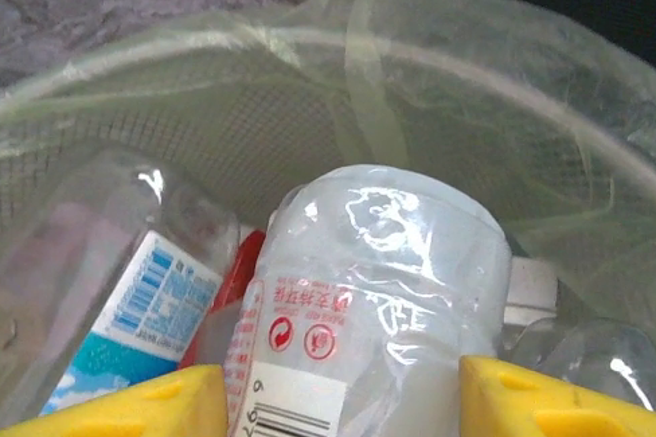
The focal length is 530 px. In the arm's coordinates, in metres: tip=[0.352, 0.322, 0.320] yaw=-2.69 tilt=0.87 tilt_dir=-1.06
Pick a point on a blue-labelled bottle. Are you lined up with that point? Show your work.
Blue-labelled bottle: at (131, 309)
Going straight down, the gripper lands at: (339, 387)
Gap right in the picture ≈ -0.056 m
Gap up in the picture ≈ 0.022 m
Picture right, in the arm's axes = (cos(yaw), sin(yaw)) = (cos(-2.69), sin(-2.69)) = (-0.900, -0.436)
Picture up, in the arm's axes = (-sin(yaw), cos(yaw)) = (0.436, -0.900)
Move = gap right * picture right + gap up * picture up = -0.056 * (-0.900, -0.436) + 0.022 * (0.436, -0.900) = (0.060, 0.005) m
Target = tip + move = (0.352, 0.322) + (0.060, 0.005) = (0.412, 0.327) m
Length of the move = sqrt(0.060^2 + 0.005^2) = 0.060 m
Lined up (within 0.02 m)? 0.060 >= 0.02, so no
